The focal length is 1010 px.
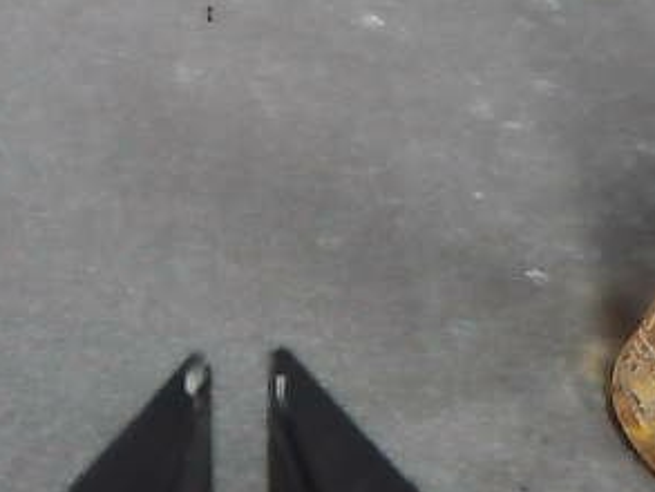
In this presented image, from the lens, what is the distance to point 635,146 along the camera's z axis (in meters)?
0.411

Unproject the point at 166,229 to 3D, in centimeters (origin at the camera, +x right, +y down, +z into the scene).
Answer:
(-5.2, -0.5, 32.9)

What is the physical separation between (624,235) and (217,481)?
0.178m

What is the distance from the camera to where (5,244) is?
0.311 meters

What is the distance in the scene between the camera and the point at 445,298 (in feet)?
1.062

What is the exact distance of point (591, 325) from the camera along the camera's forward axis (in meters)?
0.323

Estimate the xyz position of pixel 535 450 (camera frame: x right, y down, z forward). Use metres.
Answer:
(0.054, 0.053, 0.281)

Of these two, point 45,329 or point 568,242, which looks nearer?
point 45,329

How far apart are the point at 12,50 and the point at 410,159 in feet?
0.551

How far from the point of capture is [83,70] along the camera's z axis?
39.7 cm

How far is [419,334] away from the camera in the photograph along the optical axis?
30.9cm

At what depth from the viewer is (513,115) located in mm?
418

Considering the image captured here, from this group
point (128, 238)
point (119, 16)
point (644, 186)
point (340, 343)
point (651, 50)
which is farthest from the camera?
point (651, 50)

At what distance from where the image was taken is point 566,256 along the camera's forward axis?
34.9 centimetres

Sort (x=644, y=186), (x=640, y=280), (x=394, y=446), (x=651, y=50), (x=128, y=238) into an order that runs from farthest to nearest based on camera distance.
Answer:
(x=651, y=50), (x=644, y=186), (x=640, y=280), (x=128, y=238), (x=394, y=446)

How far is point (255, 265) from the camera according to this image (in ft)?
1.055

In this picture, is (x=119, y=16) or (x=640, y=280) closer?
(x=640, y=280)

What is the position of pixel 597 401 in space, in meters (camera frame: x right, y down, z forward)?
(0.075, 0.043, 0.298)

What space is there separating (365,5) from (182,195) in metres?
0.181

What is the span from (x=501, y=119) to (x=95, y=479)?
34.1cm

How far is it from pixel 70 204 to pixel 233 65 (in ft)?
0.379

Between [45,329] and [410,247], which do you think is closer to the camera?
[45,329]

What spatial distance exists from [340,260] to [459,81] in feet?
0.454
